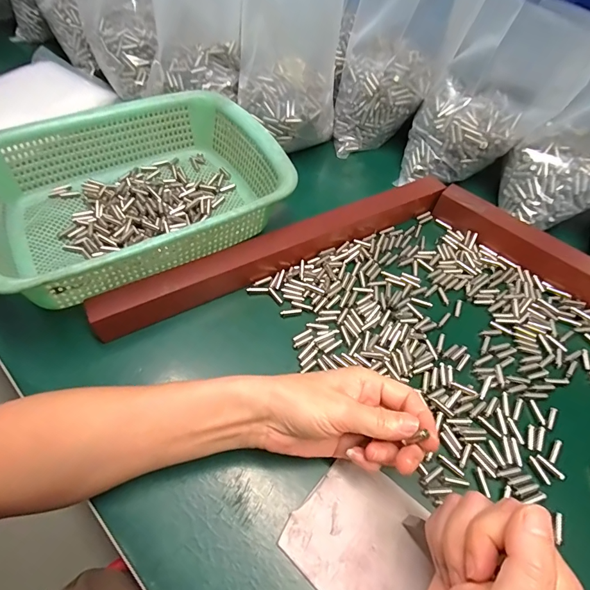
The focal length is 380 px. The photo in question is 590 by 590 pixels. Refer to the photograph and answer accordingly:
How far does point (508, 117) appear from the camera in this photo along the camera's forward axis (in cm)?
44.0

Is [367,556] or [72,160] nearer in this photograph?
[367,556]

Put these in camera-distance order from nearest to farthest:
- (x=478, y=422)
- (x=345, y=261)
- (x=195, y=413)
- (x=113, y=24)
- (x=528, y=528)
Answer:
(x=528, y=528) < (x=195, y=413) < (x=478, y=422) < (x=345, y=261) < (x=113, y=24)

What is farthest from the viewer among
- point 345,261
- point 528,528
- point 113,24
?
point 113,24

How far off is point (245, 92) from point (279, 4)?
0.098 m

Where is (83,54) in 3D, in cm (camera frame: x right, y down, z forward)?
(-32.7, -37.3, 55.3)

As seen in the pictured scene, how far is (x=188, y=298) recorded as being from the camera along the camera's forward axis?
13.72 inches

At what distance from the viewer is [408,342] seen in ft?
1.184

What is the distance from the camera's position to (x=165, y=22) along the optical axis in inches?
16.58

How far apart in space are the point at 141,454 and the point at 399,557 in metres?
0.188

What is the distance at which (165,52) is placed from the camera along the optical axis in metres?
0.441

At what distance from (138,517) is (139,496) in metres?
0.013

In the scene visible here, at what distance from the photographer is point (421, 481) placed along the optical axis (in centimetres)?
29.6

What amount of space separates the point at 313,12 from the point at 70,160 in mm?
324

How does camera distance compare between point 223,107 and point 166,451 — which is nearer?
point 166,451

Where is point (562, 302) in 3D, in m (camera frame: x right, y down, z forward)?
(0.272, 0.006, 0.403)

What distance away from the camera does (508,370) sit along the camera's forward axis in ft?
1.166

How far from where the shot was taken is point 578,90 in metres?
0.368

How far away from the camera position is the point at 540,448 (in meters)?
0.318

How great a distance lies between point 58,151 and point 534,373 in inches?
20.80

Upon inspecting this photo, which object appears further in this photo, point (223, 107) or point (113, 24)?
point (113, 24)

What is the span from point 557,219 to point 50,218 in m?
0.560

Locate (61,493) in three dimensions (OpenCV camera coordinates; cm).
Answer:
(-15.2, 12.8, 24.5)
